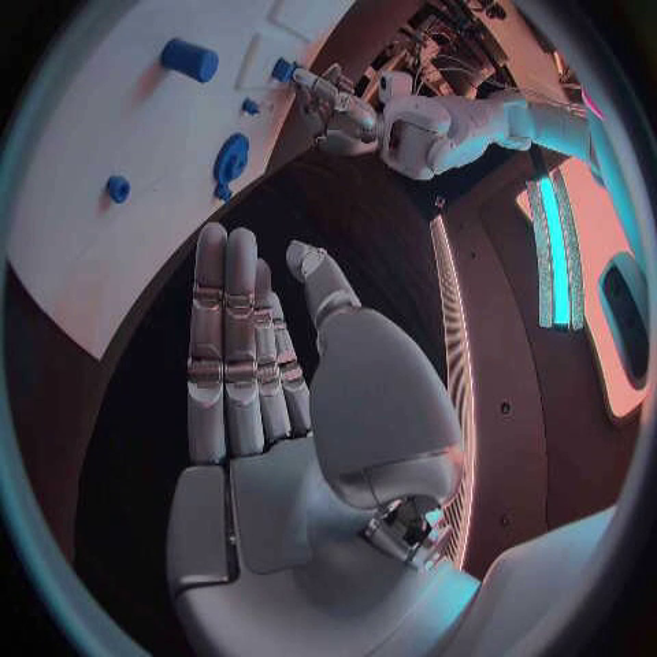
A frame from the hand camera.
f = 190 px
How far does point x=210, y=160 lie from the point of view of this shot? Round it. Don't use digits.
fifteen centimetres
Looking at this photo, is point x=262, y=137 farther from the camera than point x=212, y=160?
yes
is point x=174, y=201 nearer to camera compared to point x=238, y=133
yes
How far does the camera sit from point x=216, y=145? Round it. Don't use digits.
fifteen centimetres
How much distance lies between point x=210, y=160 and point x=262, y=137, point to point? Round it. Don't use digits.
twelve centimetres
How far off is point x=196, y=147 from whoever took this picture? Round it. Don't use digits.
twelve centimetres
